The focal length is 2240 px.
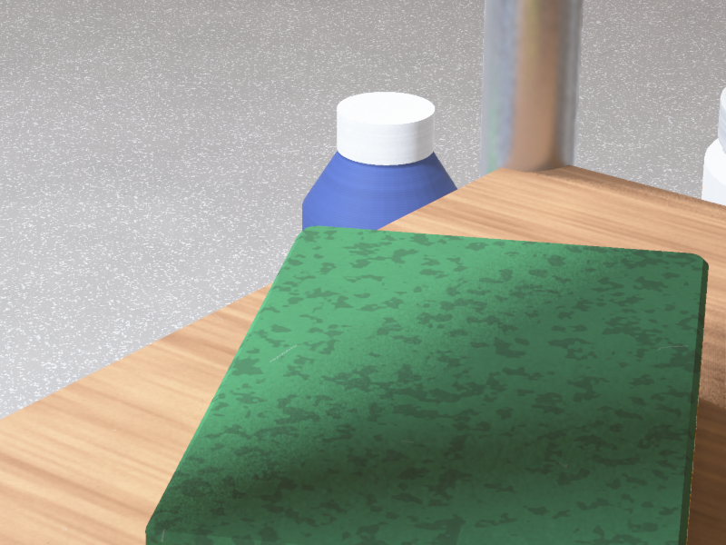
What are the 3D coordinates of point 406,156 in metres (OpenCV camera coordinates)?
(0.013, -0.035, 0.679)

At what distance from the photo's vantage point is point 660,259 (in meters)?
0.37

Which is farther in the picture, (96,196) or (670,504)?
(96,196)

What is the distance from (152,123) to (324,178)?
0.992 ft

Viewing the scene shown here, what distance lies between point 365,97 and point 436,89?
33.4 centimetres

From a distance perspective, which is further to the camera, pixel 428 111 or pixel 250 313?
pixel 428 111

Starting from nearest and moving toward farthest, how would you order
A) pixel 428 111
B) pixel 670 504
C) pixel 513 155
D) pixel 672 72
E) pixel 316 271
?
1. pixel 670 504
2. pixel 316 271
3. pixel 513 155
4. pixel 428 111
5. pixel 672 72

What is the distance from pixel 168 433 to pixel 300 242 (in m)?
0.04

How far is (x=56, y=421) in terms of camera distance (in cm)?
37.5

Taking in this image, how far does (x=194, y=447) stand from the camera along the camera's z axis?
31.1cm

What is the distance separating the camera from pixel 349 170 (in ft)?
2.24

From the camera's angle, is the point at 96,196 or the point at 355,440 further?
the point at 96,196

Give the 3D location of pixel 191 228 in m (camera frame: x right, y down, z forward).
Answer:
(-0.067, -0.017, 0.873)

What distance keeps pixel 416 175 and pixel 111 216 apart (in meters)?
0.23

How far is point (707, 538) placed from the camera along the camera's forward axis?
34.1 cm

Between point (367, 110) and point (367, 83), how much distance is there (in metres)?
0.35

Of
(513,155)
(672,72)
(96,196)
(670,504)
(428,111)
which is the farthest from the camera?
(672,72)

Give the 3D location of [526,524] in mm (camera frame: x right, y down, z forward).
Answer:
(21, 33, 293)

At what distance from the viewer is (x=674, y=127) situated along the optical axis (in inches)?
38.67

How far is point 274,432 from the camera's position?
31.6cm

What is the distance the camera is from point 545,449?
1.023 ft

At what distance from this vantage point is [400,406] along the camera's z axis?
32.3 centimetres

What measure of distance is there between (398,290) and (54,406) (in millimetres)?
64
